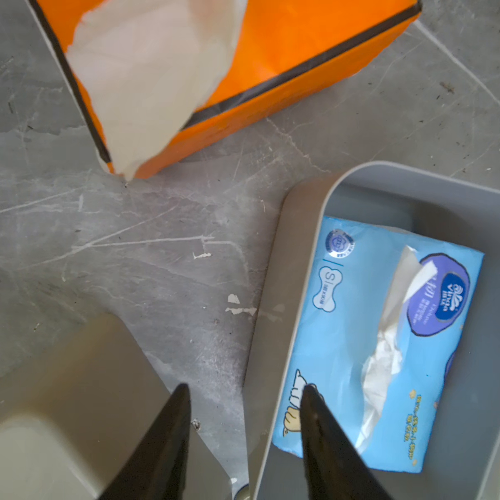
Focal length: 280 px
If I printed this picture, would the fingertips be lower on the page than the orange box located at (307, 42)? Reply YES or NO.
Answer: YES.
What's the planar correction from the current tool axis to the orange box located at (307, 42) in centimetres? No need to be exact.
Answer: 3cm to the right and 11cm up in the gripper's own frame.
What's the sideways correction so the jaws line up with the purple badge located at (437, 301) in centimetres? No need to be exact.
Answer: 11cm to the right, roughly.
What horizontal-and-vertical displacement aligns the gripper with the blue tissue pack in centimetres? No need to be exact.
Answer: 6cm to the right and 1cm up, then it's aligned.
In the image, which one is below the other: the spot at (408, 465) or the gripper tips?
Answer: The spot at (408, 465) appears below the gripper tips in the image.
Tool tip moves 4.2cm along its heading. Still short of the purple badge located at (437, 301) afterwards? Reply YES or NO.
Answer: YES.
